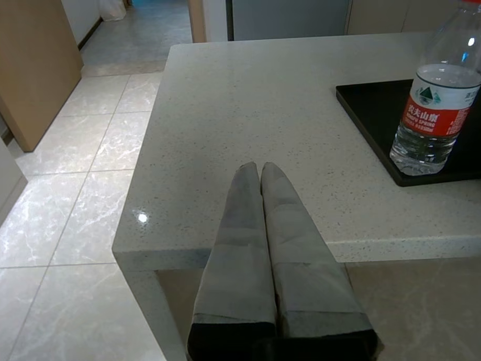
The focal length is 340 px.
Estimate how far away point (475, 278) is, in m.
1.210
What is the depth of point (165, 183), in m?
0.473
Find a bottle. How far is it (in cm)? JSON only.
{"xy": [456, 61], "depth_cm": 35.2}
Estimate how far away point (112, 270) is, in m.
1.394
